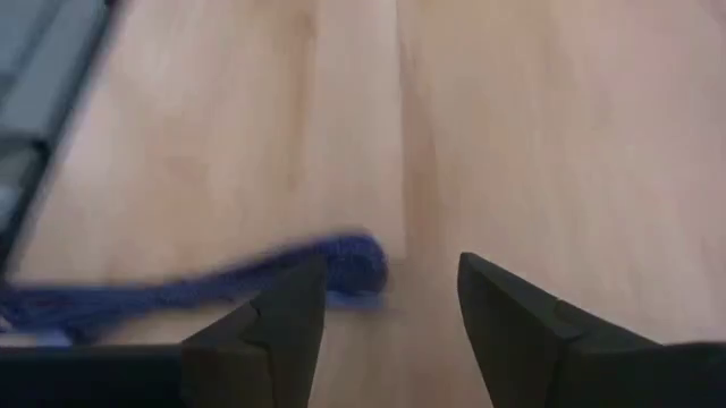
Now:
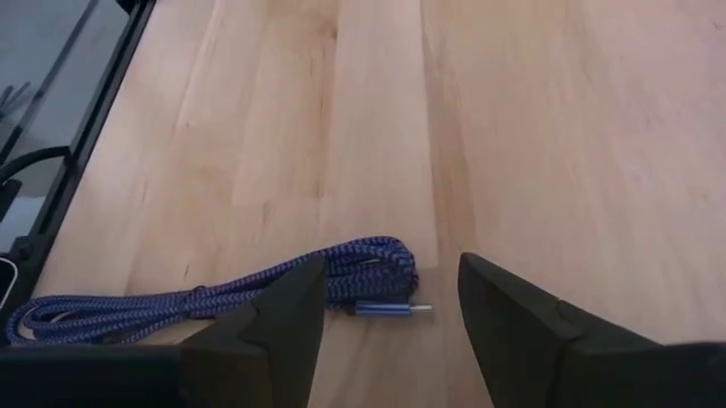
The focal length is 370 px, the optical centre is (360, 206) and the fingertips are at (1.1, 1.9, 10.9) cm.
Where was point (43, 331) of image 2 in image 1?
[23, 323]
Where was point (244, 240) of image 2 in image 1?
[221, 234]
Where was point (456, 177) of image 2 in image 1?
[426, 175]
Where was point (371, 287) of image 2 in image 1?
[348, 280]
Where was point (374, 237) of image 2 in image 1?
[355, 234]
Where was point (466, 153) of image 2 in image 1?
[437, 153]
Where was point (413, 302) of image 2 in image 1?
[383, 292]
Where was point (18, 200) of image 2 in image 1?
out of view
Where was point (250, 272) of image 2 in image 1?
[228, 264]
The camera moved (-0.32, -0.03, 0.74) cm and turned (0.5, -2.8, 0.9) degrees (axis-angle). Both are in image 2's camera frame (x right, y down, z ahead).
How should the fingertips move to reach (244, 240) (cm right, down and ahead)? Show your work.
Same point in image 1: (221, 234)
Lens distortion: small
Without the rotation = (221, 234) rotated by (-0.5, 2.8, -0.9) degrees = (242, 239)
Disparity in x = 242 − 244 = -2 px, too small to triangulate
Depth by eye ≈ 15.8 cm
Right of the camera = (x − centre x) × depth ÷ focal length = (244 − 360) × 15.8 ÷ 370 = -5.0 cm
Down from the camera = (y − centre y) × depth ÷ focal length = (240 − 206) × 15.8 ÷ 370 = 1.5 cm
From the fingertips = (right, down, depth) − fingertips = (-5.0, 1.5, 15.8) − (1.1, 1.9, 10.9) = (-6.1, -0.4, 4.9) cm
Between the fingers? no
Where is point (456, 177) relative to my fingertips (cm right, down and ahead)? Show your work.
Same point in image 1: (426, 175)
Lens distortion: small
Without the rotation = (426, 175) rotated by (-0.5, 2.8, -0.9) degrees = (444, 177)
Disparity in x = 444 − 456 = -12 px
Pixels from centre = 444 − 360 = 84 px
Depth = (focal length × move right − pixels from centre × move ahead) ÷ disparity = (370 × (-0.32) − 84 × 0.74) ÷ (-12) = (-118.4 − 62.16) ÷ (-12) = -180.56 ÷ (-12) = 15.0 cm
Right of the camera = (x − centre x) × depth ÷ focal length = (456 − 360) × 15.0 ÷ 370 = 3.9 cm
Down from the camera = (y − centre y) × depth ÷ focal length = (177 − 206) × 15.0 ÷ 370 = -1.2 cm
From the fingertips = (right, down, depth) − fingertips = (3.9, -1.2, 15.0) − (1.1, 1.9, 10.9) = (2.8, -3.1, 4.1) cm
Between the fingers? no
